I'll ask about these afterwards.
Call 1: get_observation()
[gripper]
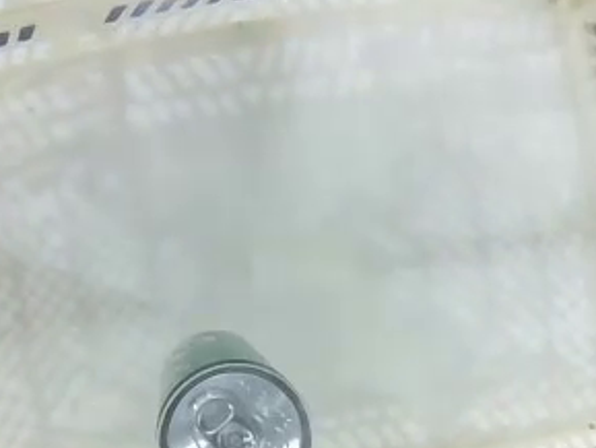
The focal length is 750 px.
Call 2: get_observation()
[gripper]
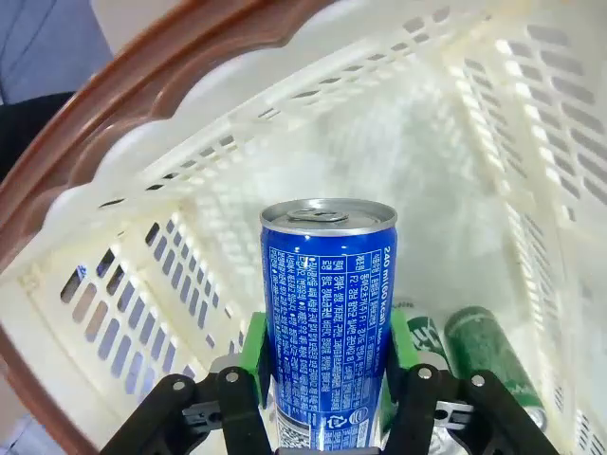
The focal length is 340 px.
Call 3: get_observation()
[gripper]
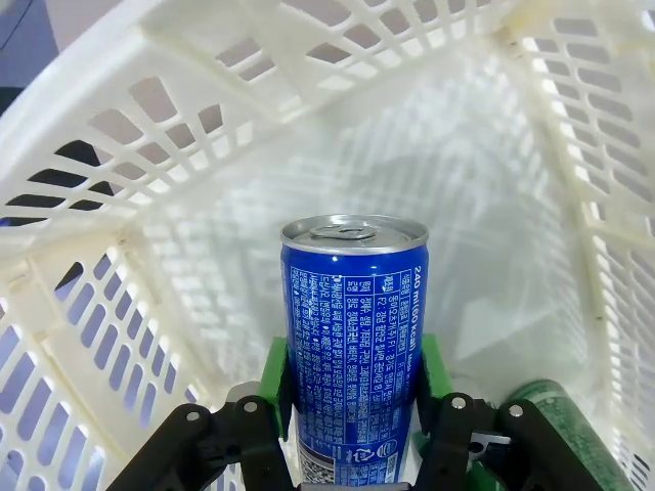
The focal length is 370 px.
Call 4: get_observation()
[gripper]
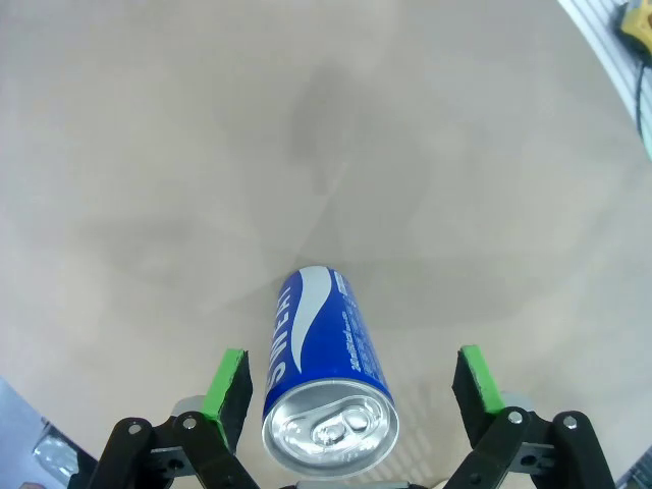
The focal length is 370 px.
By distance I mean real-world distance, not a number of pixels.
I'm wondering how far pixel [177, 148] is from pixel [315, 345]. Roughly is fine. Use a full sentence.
A string stretched from pixel [315, 345] to pixel [177, 148] would measure 16 centimetres.
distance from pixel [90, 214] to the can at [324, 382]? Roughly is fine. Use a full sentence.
Taking depth into account, pixel [90, 214] and the can at [324, 382] are 20 centimetres apart.
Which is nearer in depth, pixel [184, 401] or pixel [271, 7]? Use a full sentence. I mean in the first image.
Pixel [184, 401] and pixel [271, 7] differ in depth, and the closer of them is pixel [184, 401].
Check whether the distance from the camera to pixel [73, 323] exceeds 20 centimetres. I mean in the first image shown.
yes
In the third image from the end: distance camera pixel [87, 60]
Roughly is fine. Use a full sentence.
The camera sees pixel [87, 60] at a depth of 111 centimetres.
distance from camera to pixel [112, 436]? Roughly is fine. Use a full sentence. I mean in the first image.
The range from the camera to pixel [112, 436] is 36 centimetres.
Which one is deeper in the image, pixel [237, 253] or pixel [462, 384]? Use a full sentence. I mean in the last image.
From the camera's viewpoint, the farther of pixel [462, 384] and pixel [237, 253] is pixel [237, 253].
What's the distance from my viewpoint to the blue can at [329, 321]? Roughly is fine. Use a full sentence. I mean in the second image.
The z-distance from the camera to the blue can at [329, 321] is 11 centimetres.
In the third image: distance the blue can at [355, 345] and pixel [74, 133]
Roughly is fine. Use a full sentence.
Measured in 3D, the distance from the blue can at [355, 345] to pixel [74, 133] is 9 centimetres.
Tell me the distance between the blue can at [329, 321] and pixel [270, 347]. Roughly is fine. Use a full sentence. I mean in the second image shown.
In the real scene, the blue can at [329, 321] and pixel [270, 347] are separated by 3 centimetres, point to point.
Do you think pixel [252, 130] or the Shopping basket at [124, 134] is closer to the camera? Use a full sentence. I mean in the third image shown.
The nearer to the camera, of pixel [252, 130] and the Shopping basket at [124, 134], is the Shopping basket at [124, 134].
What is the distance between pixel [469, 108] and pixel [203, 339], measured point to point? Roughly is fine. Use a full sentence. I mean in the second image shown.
The distance from pixel [469, 108] to pixel [203, 339] is 25 centimetres.
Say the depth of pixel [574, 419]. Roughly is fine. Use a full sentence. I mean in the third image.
The picture puts pixel [574, 419] at a depth of 15 centimetres.
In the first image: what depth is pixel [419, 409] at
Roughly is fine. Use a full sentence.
Looking through the camera, pixel [419, 409] is about 38 centimetres away.
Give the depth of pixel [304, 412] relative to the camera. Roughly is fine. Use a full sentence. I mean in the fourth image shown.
The z-distance from the camera to pixel [304, 412] is 13 centimetres.
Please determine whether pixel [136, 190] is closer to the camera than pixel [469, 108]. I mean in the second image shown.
yes
